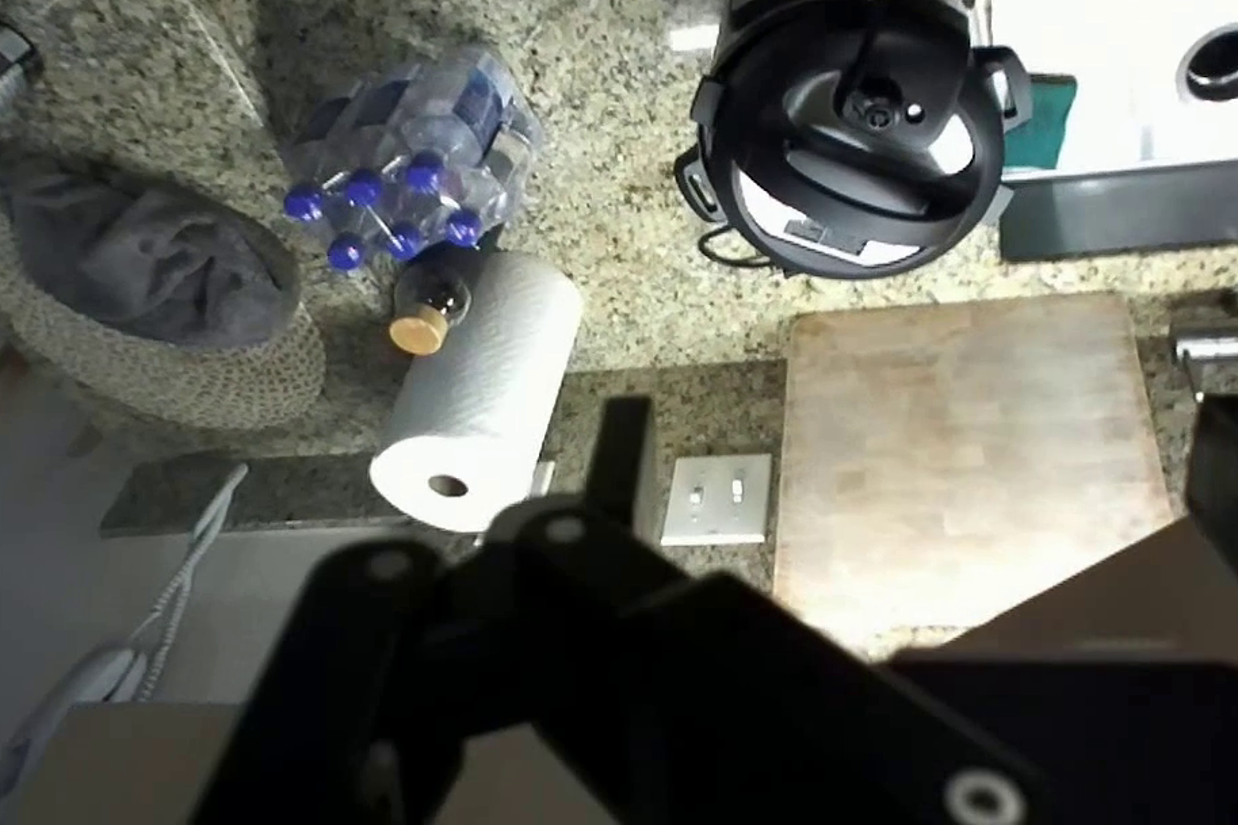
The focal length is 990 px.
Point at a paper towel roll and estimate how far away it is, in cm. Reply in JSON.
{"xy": [463, 436], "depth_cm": 98.7}
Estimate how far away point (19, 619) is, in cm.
123.0
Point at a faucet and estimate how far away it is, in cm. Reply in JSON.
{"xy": [1229, 321], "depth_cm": 107.6}
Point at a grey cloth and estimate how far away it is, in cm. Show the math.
Position in the image: (138, 251)
Opposite edges: (13, 230), (296, 290)
Span in pixels = √((296 − 13)² + (290 − 230)²) = 289 px
True span ≈ 28.6 cm
Depth = focal length × true span / span in pixels = 990 × 28.6 / 289 = 98.0 cm
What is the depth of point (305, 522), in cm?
124.4
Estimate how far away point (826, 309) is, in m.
1.19
